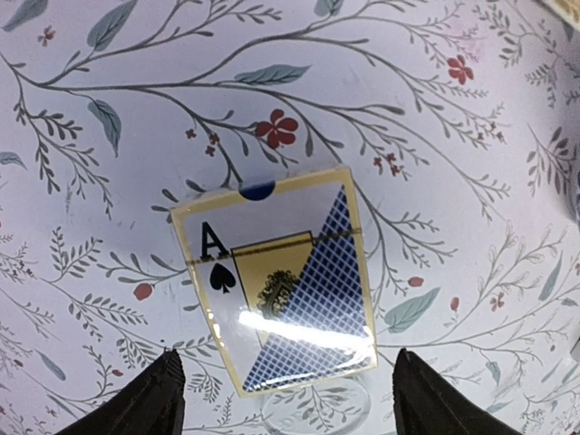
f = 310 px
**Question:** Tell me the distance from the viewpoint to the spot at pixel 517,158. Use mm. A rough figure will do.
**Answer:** 128 mm

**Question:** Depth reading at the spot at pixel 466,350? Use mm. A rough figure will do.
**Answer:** 151 mm

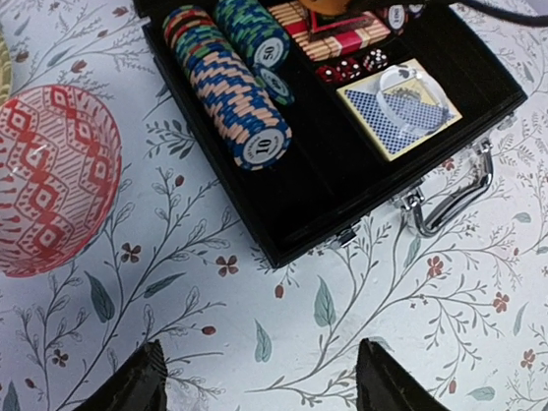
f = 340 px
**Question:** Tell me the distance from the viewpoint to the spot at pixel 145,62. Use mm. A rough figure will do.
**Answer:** 244 mm

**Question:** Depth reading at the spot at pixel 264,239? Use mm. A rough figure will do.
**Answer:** 181 mm

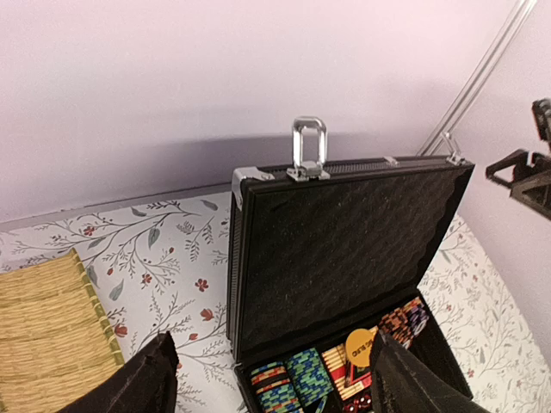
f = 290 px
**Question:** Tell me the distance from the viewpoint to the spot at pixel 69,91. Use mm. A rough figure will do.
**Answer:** 247 mm

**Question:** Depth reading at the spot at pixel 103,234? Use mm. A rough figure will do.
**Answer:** 352 mm

